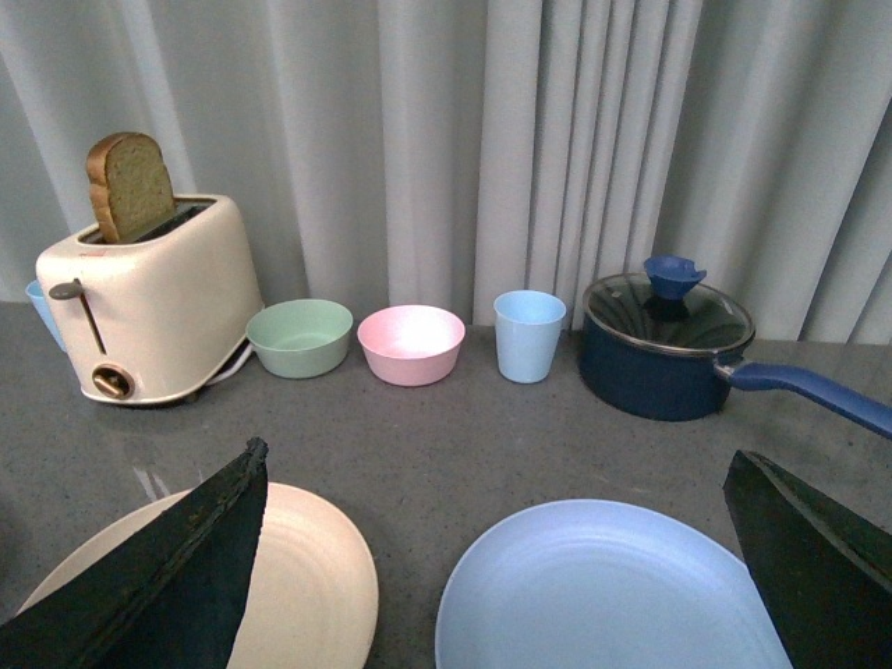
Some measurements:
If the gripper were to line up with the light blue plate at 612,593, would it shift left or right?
right
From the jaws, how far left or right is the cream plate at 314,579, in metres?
0.100 left
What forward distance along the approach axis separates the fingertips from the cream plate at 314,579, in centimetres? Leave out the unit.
17.4
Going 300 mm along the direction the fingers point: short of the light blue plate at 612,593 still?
no
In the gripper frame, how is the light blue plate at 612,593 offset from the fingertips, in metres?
0.106 right / 0.271 down / 0.167 forward
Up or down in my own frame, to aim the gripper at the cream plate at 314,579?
down
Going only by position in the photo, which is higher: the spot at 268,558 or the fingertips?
the fingertips
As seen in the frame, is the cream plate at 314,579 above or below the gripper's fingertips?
below
